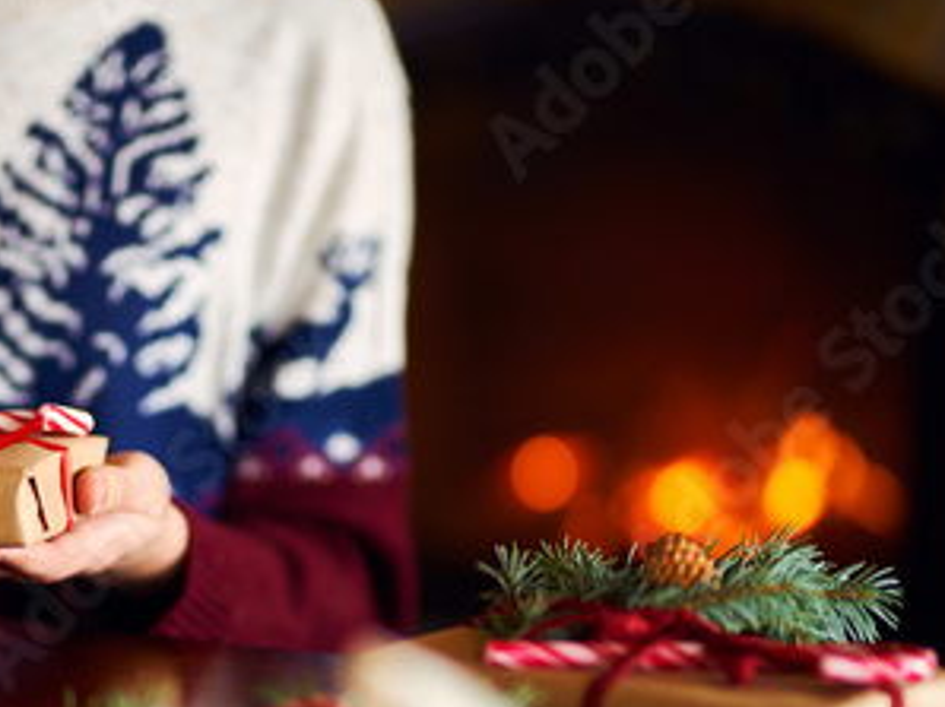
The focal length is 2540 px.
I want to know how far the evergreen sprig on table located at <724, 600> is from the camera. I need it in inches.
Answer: Depth: 44.0 in.
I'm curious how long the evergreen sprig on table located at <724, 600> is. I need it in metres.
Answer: 0.188 m.
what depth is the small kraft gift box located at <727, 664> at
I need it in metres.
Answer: 1.058 m.
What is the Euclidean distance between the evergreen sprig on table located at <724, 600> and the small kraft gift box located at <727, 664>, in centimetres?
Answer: About 6.5 cm.
